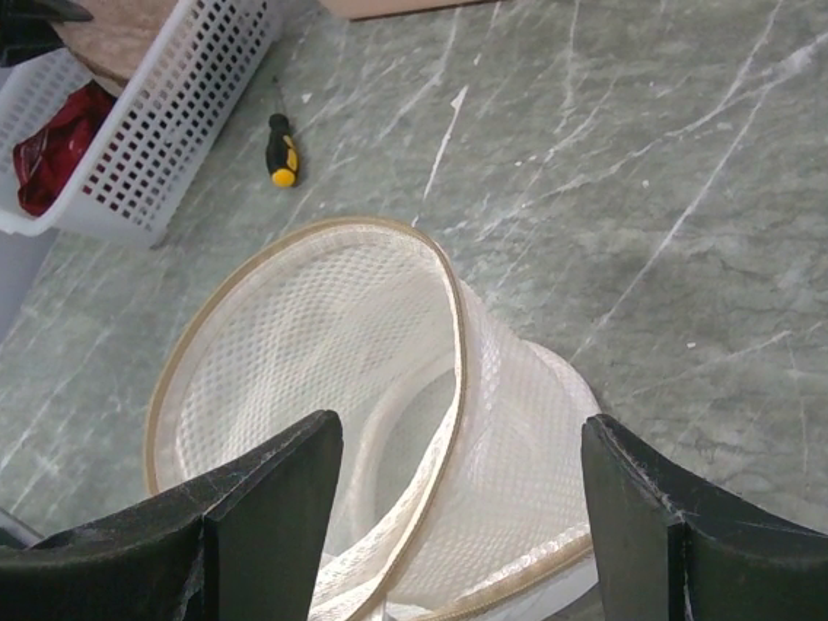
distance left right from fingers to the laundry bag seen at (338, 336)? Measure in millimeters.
69 mm to the left

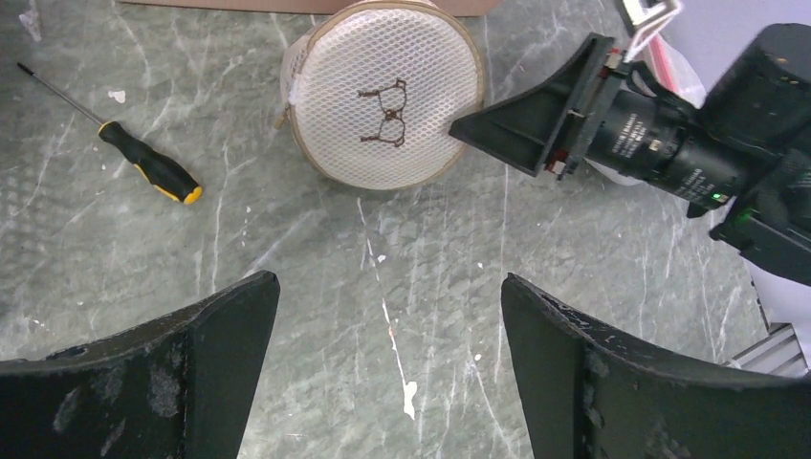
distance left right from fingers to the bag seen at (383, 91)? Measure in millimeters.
13 mm to the left

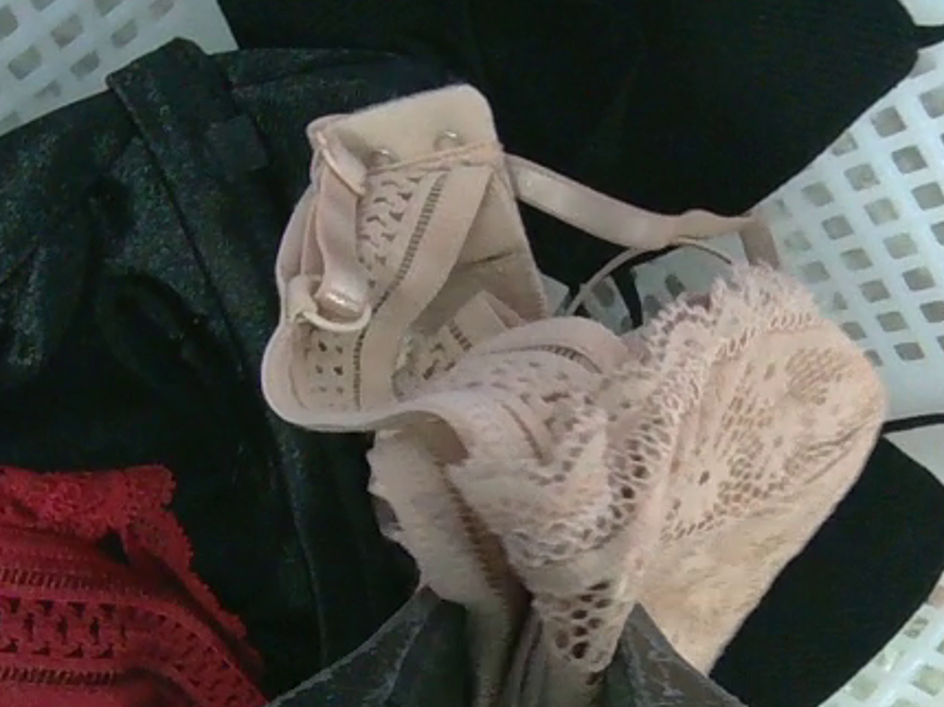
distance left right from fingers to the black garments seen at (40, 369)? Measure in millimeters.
93 mm to the left

